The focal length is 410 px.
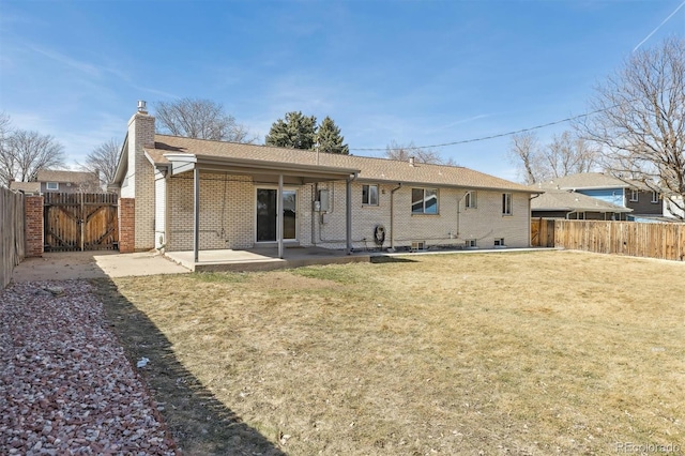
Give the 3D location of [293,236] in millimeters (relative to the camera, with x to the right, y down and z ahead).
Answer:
(-1698, 280, 14195)

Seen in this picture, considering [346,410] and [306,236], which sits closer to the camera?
[346,410]

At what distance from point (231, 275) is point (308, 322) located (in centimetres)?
410

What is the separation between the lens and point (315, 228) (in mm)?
14484

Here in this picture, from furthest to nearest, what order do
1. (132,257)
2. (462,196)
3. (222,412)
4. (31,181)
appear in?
(31,181)
(462,196)
(132,257)
(222,412)

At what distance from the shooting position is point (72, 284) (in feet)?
25.4

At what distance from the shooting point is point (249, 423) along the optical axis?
9.96 feet

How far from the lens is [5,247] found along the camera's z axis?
7.39m

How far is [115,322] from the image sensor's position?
5.40 m

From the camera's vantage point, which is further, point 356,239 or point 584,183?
point 584,183

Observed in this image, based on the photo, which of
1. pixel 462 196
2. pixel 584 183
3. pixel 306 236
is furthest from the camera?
pixel 584 183

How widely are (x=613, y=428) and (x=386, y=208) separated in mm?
13154

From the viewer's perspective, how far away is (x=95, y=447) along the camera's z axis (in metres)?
2.44

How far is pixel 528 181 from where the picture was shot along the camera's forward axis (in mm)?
44719

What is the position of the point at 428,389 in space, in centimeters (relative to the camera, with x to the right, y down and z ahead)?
(78, 146, 368)

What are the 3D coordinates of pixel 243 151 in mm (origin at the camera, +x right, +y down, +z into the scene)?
(-3807, -2943, 15656)

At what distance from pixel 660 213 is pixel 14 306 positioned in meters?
39.4

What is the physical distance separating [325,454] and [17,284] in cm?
771

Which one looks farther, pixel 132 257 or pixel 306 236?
pixel 306 236

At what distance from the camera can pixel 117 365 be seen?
3.87 meters

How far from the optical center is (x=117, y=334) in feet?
16.1

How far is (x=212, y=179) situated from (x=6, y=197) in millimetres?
5543

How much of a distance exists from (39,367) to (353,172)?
8959 mm
